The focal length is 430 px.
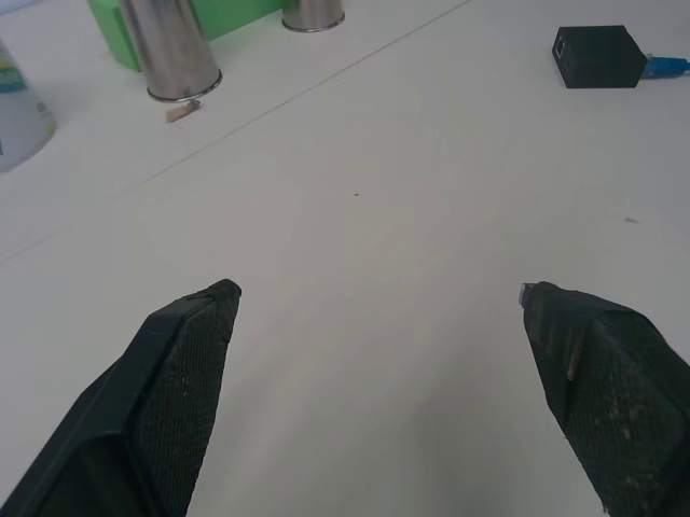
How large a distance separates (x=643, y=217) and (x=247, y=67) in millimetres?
304

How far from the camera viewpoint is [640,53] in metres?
0.28

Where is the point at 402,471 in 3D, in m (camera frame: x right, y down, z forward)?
(0.018, 0.065, 0.130)

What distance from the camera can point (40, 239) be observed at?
0.776ft

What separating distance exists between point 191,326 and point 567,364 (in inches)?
2.72

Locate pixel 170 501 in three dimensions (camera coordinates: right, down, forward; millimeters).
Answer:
(-27, 37, 65)

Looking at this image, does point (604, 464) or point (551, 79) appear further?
point (551, 79)

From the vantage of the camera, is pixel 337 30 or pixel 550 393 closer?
pixel 550 393

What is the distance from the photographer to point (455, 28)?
363 mm

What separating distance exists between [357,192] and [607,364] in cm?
18.4

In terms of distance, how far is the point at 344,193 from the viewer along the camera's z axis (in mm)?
240

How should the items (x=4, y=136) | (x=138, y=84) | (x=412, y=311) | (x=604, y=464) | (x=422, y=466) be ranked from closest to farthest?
(x=604, y=464)
(x=422, y=466)
(x=412, y=311)
(x=4, y=136)
(x=138, y=84)

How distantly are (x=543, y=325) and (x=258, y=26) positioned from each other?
41.1cm

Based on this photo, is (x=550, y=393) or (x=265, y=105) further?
(x=265, y=105)

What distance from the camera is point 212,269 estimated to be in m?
0.21

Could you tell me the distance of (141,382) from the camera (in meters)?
0.06

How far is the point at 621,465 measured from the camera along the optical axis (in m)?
0.07

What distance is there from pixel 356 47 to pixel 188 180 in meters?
0.19

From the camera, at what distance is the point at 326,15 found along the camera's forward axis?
38.4 cm

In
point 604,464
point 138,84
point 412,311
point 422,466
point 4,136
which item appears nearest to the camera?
point 604,464

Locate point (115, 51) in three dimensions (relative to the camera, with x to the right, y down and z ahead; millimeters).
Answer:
(-194, -178, 356)

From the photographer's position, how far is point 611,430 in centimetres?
6.7
